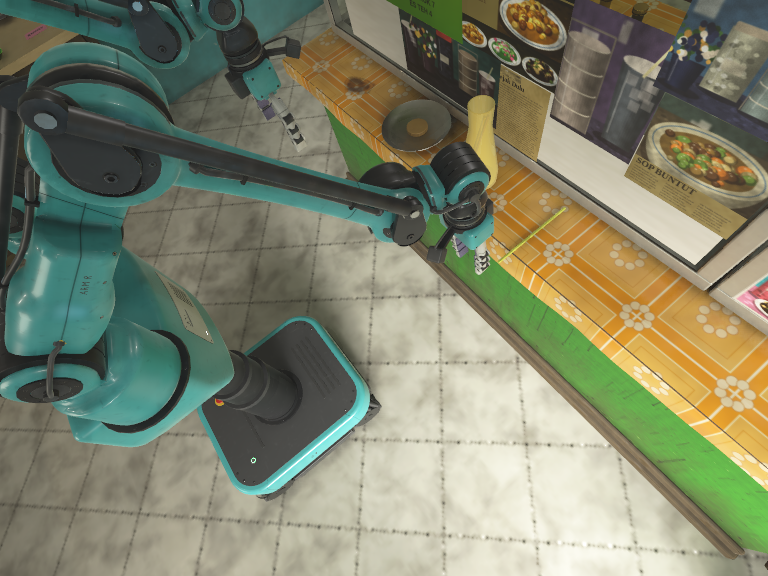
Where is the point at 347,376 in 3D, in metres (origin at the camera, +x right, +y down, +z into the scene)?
(-0.130, 0.315, 1.435)

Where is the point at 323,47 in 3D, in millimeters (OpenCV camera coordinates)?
(-209, -829, 1390)

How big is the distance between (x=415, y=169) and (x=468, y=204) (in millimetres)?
94

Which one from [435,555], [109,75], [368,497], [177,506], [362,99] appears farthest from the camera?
[177,506]

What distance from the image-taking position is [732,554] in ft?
3.684

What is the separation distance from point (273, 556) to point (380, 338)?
885 mm

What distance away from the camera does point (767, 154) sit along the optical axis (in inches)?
21.88

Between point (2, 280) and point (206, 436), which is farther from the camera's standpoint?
point (206, 436)

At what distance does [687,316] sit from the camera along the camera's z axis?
79.4cm

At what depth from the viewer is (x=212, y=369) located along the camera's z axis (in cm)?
81.7

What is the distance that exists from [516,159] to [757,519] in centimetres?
102.0

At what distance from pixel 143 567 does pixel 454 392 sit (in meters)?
1.343

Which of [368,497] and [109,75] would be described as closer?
[109,75]

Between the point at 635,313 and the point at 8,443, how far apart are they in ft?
8.352

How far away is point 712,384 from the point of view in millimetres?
736

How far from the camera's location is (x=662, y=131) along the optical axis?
0.659m

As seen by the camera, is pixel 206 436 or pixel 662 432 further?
pixel 206 436

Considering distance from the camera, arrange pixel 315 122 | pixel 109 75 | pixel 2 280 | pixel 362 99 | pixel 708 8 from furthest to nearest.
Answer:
1. pixel 315 122
2. pixel 362 99
3. pixel 708 8
4. pixel 2 280
5. pixel 109 75

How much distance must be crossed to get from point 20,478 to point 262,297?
1290 millimetres

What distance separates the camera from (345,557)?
140.5 centimetres

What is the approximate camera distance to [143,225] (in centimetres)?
228.6

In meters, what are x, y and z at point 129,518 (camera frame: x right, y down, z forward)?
(-1.011, 0.915, 1.601)

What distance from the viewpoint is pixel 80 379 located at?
50.6cm
